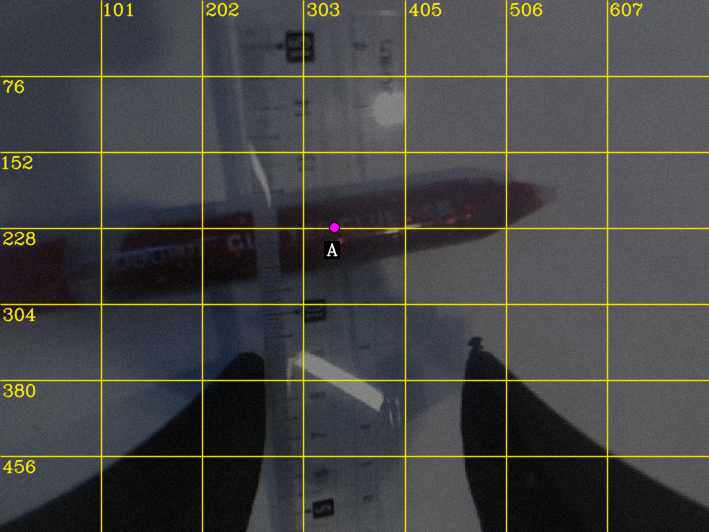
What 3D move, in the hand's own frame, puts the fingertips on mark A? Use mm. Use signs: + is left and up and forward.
+6, +38, -1
